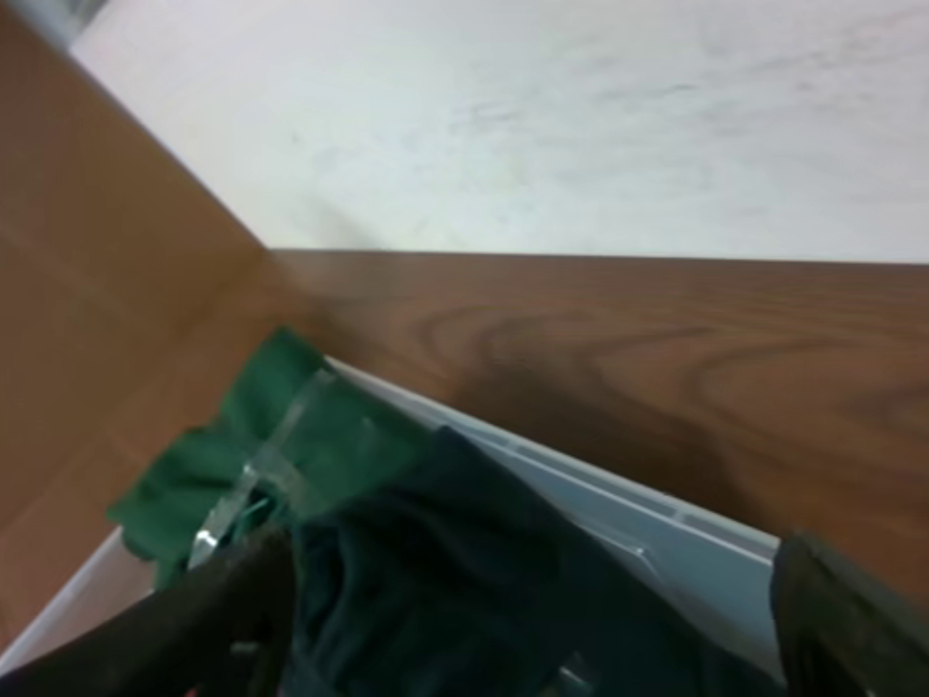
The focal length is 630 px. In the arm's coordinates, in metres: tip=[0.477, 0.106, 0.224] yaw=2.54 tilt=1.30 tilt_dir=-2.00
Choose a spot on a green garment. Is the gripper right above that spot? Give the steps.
Green garment: pixel (353, 442)
Where the gripper would land: below the image
Error right in the image ≈ -0.148 m
Error up in the image ≈ 0.140 m
Image right, in the arm's axes = (cos(yaw), sin(yaw)) = (cos(2.54), sin(2.54)) = (-0.824, 0.566)
Image up, in the arm's axes = (-sin(yaw), cos(yaw)) = (-0.566, -0.824)
Move = error right * image right + error up * image up = -0.148 * (-0.824, 0.566) + 0.140 * (-0.566, -0.824) = (0.043, -0.199) m
Goal = tip + move = (0.477, 0.106) + (0.043, -0.199) = (0.520, -0.093) m
Length of the move = sqrt(0.043^2 + (-0.199)^2) = 0.204 m
Lined up (within 0.02 m)? 0.204 >= 0.02, so no
